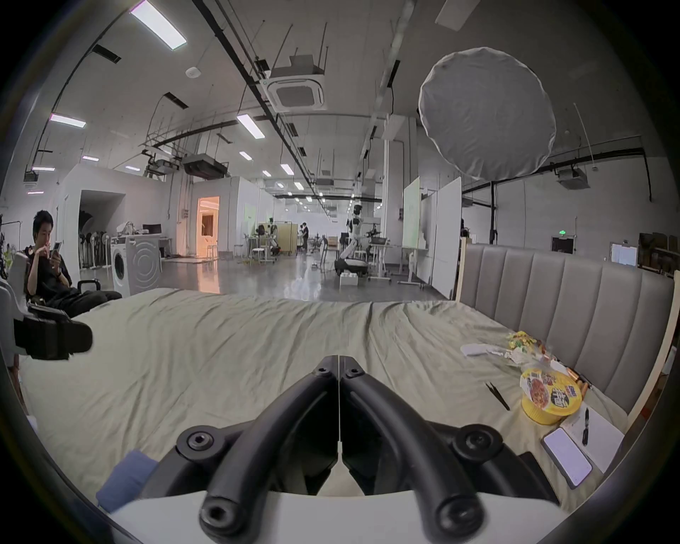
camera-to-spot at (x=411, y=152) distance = 5.4 metres
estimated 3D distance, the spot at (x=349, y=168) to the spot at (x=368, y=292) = 6.2 metres
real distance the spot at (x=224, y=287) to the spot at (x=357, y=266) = 2.6 metres
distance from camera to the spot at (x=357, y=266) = 4.1 metres
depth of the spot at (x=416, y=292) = 3.2 metres
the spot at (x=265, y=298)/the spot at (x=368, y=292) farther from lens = the spot at (x=368, y=292)
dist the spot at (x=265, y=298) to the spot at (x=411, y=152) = 6.5 metres
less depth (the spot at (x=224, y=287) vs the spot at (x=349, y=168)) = the spot at (x=224, y=287)
